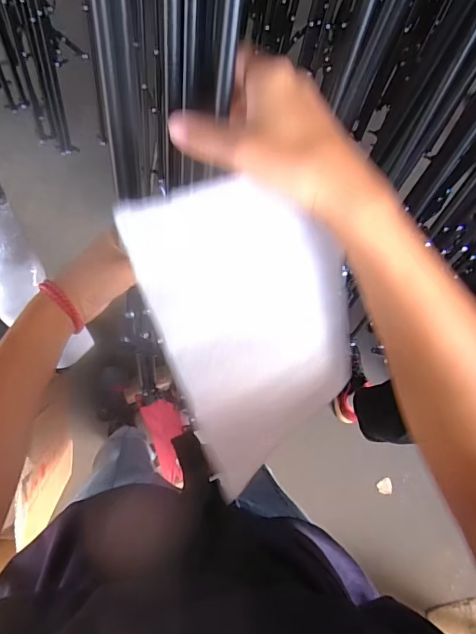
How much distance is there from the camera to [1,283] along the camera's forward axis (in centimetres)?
42.8

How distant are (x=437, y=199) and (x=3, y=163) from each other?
45.42 inches

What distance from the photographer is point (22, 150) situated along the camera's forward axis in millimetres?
1231

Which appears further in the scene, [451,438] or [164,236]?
[451,438]

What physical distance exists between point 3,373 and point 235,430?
0.599ft

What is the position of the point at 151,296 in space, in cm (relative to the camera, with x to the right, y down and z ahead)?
(-4.0, -0.9, 20.5)

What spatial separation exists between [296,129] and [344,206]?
4.8 centimetres

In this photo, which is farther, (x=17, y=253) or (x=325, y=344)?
(x=17, y=253)

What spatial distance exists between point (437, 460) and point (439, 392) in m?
0.048

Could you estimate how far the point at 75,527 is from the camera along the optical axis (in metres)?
0.366

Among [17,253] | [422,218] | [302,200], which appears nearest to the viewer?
[302,200]

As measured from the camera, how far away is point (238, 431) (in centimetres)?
22.5

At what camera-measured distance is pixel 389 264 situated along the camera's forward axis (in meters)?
0.231

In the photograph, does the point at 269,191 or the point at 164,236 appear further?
the point at 269,191

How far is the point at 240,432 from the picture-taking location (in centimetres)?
22.6

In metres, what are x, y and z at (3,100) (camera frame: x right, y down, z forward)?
(-0.431, -0.399, 0.822)

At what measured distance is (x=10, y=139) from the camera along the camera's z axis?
119.9 cm

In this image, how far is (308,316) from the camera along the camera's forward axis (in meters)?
0.268

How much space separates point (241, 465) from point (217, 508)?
0.457ft

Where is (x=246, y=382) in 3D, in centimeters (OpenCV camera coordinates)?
(0.4, 3.4, 23.5)

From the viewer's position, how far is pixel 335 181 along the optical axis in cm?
22.7

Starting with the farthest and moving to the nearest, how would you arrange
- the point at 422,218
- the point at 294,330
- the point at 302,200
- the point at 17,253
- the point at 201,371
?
1. the point at 422,218
2. the point at 17,253
3. the point at 294,330
4. the point at 302,200
5. the point at 201,371

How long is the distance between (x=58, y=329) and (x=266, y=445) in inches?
7.79
